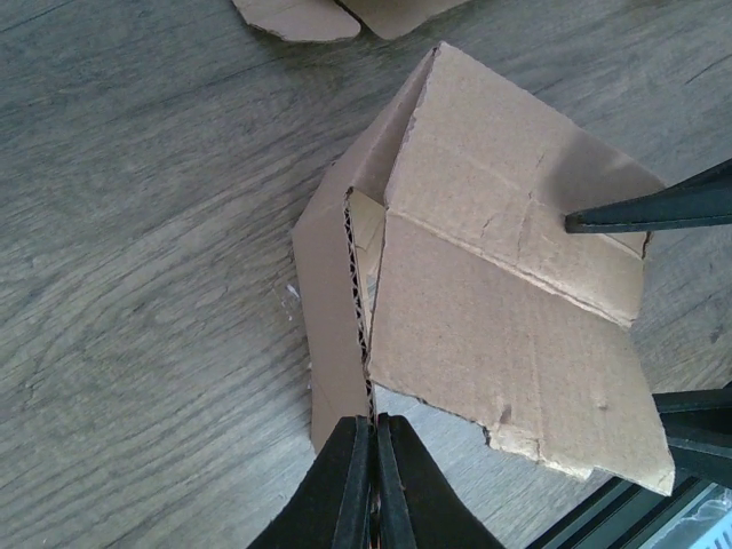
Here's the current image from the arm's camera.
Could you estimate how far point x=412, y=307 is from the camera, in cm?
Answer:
Approximately 10.2 centimeters.
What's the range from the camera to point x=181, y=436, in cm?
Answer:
Approximately 28.0 centimeters.
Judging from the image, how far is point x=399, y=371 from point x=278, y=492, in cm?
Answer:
Approximately 24.5 centimeters.
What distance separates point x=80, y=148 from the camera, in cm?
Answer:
Approximately 26.5 centimeters.
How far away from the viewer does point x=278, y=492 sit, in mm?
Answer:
Approximately 296 millimeters.
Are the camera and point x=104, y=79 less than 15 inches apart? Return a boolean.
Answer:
True
